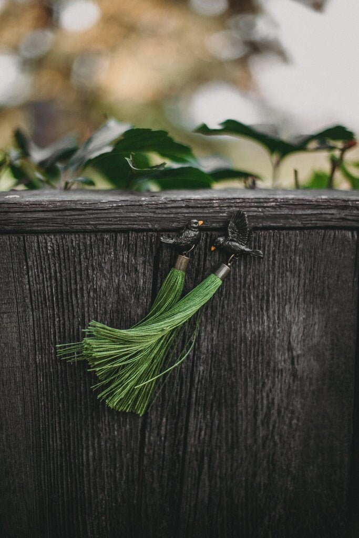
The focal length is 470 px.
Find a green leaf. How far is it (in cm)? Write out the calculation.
Position in the image: (249, 133)
Edges: (202, 124), (295, 148)
Span in the image = √((295 - 202)² + (148 - 124)²) = 96 px
Physical span ≈ 5.8 cm
Depth = focal length · physical span / span in the image = 470 · 5.8 / 96 = 28.4 cm
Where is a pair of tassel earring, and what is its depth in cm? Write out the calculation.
Position in the image: (159, 329)
Edges: (99, 398), (246, 216)
Span in the image = √((246 - 99)² + (398 - 216)²) = 234 px
Physical span ≈ 11.0 cm
Depth = focal length · physical span / span in the image = 470 · 11.0 / 234 = 22.1 cm
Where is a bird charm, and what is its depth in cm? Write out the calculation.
Position in the image: (237, 238)
Edges: (234, 213), (238, 255)
Span in the image = √((238 - 234)² + (255 - 213)²) = 42 px
Physical span ≈ 2.0 cm
Depth = focal length · physical span / span in the image = 470 · 2.0 / 42 = 22.4 cm
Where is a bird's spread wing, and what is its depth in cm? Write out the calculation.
Position in the image: (239, 228)
Edges: (238, 210), (241, 244)
Span in the image = √((241 - 238)² + (244 - 210)²) = 34 px
Physical span ≈ 1.6 cm
Depth = focal length · physical span / span in the image = 470 · 1.6 / 34 = 22.1 cm
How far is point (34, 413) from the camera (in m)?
0.23
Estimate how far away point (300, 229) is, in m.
0.23
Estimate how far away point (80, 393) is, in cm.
23.5
